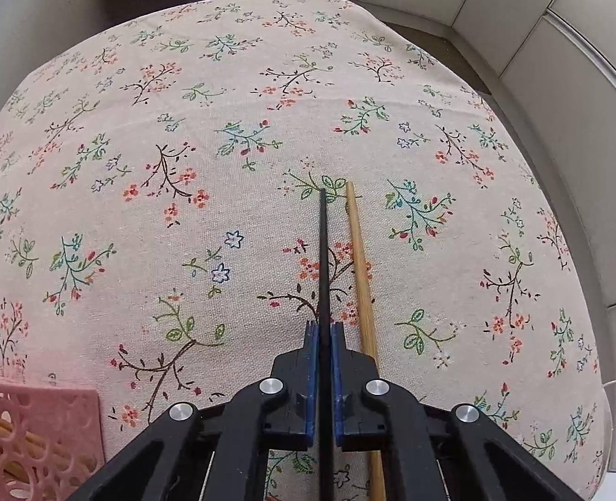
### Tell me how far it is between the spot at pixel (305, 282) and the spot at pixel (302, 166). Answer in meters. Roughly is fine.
roughly 0.07 meters

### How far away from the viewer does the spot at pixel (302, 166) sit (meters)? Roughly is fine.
Roughly 0.16 meters.

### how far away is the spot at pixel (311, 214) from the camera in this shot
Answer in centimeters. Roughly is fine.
It's 15 centimeters away.

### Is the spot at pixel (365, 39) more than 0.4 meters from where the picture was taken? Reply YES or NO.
NO

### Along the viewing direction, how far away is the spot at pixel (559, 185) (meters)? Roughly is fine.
That's 0.53 meters.

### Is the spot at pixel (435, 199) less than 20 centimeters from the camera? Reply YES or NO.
YES

